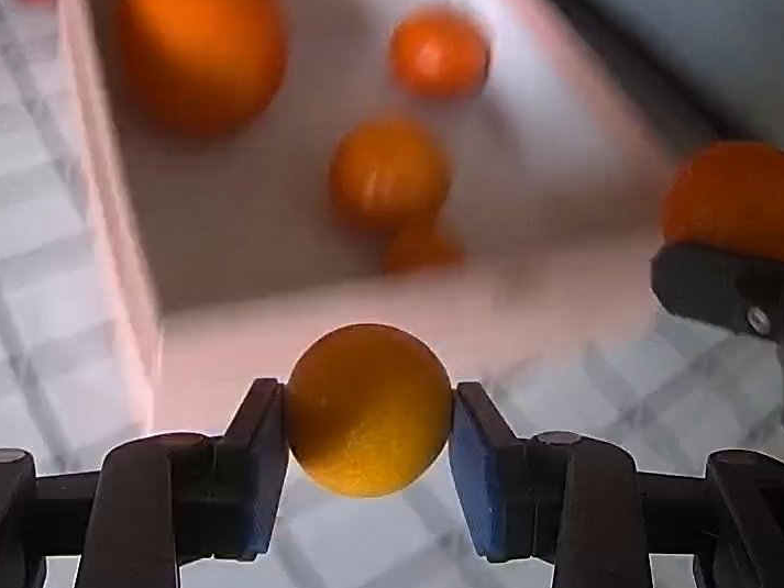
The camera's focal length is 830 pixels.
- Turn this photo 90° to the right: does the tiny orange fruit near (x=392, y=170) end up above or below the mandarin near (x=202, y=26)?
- below
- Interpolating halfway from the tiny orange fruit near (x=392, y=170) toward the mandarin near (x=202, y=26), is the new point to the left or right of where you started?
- left
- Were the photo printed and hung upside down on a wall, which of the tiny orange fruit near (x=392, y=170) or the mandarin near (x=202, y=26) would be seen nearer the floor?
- the mandarin
